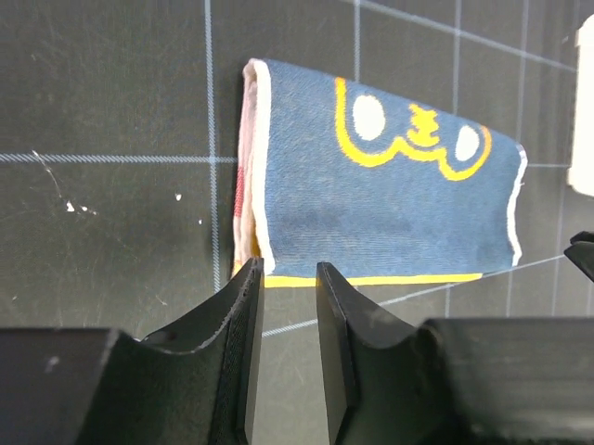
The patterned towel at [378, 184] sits 118 millimetres from the gripper's fingertips.
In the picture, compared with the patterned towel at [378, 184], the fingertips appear lower.
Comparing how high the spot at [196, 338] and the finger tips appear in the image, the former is lower.
